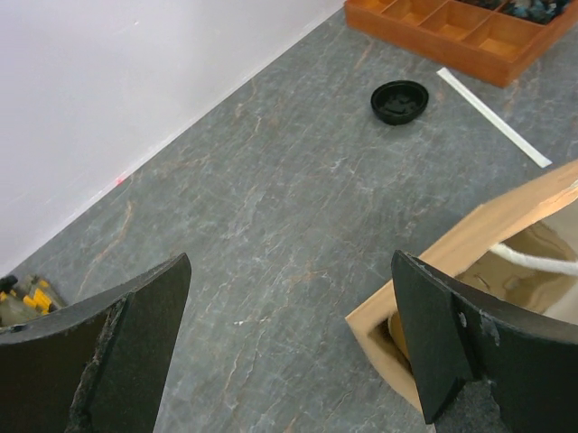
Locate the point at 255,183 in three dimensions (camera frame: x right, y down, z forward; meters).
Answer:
(-0.064, -0.056, 0.581)

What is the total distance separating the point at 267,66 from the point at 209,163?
25.6 centimetres

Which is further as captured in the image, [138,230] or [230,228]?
[138,230]

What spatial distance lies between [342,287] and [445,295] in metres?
0.37

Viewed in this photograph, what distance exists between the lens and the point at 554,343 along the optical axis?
0.06m

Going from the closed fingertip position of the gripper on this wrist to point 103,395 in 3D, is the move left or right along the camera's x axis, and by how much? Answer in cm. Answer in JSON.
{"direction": "left", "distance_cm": 4.3}

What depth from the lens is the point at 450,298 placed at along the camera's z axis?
9.6 centimetres

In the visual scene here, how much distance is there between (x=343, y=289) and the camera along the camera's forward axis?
1.494 feet

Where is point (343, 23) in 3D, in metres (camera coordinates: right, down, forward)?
(0.103, -0.405, 0.733)

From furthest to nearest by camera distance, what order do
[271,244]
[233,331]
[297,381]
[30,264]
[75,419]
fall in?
[30,264] > [271,244] > [233,331] > [297,381] > [75,419]

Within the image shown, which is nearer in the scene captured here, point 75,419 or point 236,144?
point 75,419

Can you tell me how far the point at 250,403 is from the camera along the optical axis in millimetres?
417

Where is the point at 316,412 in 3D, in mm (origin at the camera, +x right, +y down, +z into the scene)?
(25, 218, 394)

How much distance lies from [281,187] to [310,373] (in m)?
0.28

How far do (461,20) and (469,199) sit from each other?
1.175 feet

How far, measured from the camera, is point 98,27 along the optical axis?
524mm

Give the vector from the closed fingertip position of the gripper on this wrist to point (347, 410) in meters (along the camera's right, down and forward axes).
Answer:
(0.060, 0.194, 0.238)

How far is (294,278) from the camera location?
1.578 feet

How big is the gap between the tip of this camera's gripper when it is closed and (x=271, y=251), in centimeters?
36.4

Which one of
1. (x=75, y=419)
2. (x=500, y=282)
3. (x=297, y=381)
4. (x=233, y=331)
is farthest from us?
(x=233, y=331)

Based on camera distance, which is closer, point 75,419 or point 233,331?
point 75,419

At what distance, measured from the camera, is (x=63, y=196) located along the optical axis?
2.069ft

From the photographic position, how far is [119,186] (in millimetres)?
664

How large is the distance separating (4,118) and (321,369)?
56.9 centimetres

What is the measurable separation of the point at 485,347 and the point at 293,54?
2.444 ft

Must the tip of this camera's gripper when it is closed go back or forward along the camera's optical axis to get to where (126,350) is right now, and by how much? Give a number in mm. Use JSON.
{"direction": "back", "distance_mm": 56}

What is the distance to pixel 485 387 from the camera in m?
0.08
